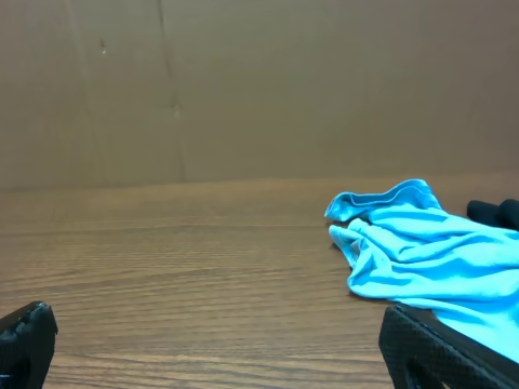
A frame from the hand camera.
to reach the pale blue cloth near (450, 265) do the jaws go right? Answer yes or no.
yes
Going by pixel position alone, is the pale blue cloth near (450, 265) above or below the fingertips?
above
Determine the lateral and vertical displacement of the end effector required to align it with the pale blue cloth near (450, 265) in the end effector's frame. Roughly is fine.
23 cm right / 14 cm down
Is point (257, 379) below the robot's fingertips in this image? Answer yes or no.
yes
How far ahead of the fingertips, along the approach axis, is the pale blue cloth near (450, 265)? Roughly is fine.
22 cm
